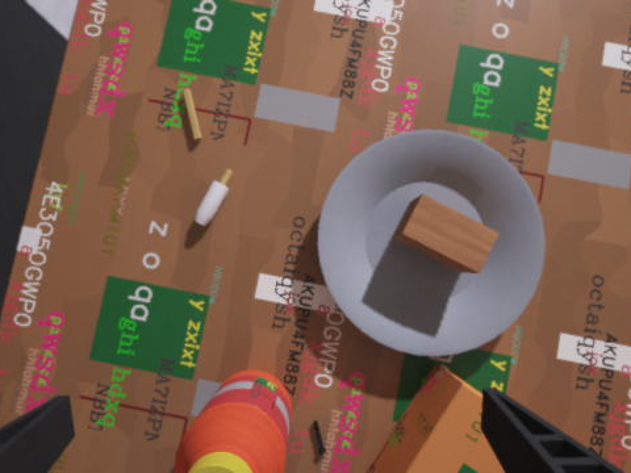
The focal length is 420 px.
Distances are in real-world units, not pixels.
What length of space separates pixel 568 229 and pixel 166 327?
27.6 centimetres

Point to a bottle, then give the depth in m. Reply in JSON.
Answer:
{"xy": [239, 428], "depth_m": 0.193}

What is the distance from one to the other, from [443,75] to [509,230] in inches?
4.52

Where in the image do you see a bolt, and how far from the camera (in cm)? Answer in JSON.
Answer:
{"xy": [318, 436], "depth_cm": 27.2}

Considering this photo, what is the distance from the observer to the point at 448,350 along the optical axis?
264mm

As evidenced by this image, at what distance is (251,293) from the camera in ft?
0.93

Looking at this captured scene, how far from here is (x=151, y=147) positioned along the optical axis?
11.33 inches

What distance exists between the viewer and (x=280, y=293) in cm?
28.2

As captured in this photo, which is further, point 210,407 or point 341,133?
point 341,133

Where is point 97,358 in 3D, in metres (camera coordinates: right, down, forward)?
(-0.143, 0.080, 0.278)

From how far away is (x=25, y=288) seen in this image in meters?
0.28

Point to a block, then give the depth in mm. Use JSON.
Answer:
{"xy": [446, 235], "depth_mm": 250}

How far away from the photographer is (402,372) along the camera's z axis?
0.28m

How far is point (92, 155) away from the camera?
0.942ft

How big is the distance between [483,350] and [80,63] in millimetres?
335

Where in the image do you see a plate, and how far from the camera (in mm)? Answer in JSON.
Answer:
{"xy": [412, 280], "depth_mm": 280}

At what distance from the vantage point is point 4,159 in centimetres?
63.5

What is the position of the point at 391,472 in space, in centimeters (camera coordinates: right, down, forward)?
(4.3, 13.4, 24.2)

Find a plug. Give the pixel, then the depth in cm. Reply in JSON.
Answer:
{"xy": [213, 199], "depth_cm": 27.5}

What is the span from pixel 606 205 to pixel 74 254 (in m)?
0.36

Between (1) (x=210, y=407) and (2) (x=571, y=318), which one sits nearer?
(1) (x=210, y=407)
